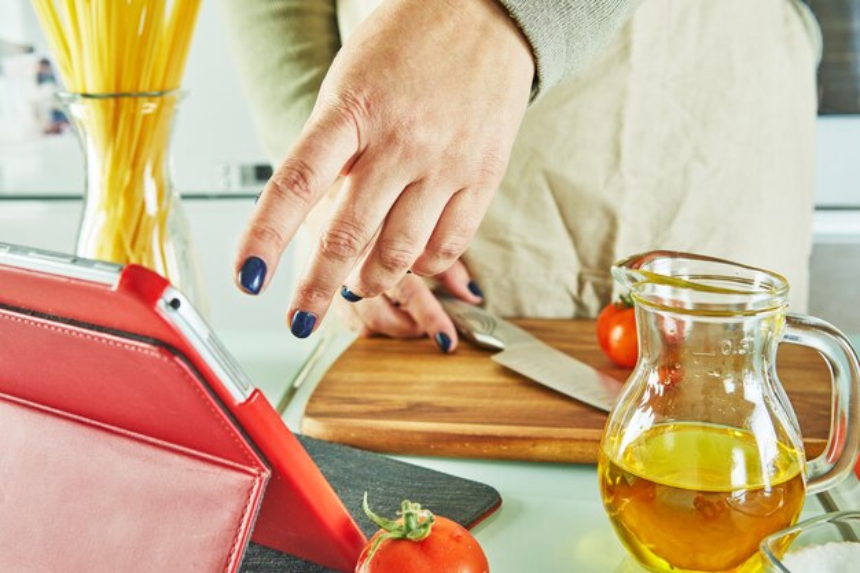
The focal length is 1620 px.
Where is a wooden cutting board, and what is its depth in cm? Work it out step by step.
Location: (496, 399)
Opposite edges: (311, 403), (826, 395)
Size in pixels = √((826 - 311)² + (403 - 395)²) = 515 px
True size ≈ 36.0 cm
Distance = focal length · true size / size in pixels = 1620 · 36.0 / 515 = 113.2 cm
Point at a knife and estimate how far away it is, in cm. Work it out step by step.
Location: (532, 356)
Opposite edges: (440, 300), (614, 400)
Size in pixels = √((614 - 440)² + (400 - 300)²) = 201 px
True size ≈ 14.9 cm
Distance = focal length · true size / size in pixels = 1620 · 14.9 / 201 = 120.1 cm
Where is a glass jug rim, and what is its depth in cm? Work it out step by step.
Location: (699, 283)
Opposite edges: (612, 272), (787, 294)
Size in pixels = √((787 - 612)² + (294 - 272)²) = 176 px
True size ≈ 9.7 cm
Distance = focal length · true size / size in pixels = 1620 · 9.7 / 176 = 89.3 cm
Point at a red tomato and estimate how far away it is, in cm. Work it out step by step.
Location: (618, 333)
Opposite edges: (614, 302), (625, 367)
Size in pixels = √((625 - 614)² + (367 - 302)²) = 66 px
True size ≈ 4.9 cm
Distance = focal length · true size / size in pixels = 1620 · 4.9 / 66 = 120.3 cm
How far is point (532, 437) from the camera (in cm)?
106.7
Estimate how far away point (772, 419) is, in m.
0.884
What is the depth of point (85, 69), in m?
1.115
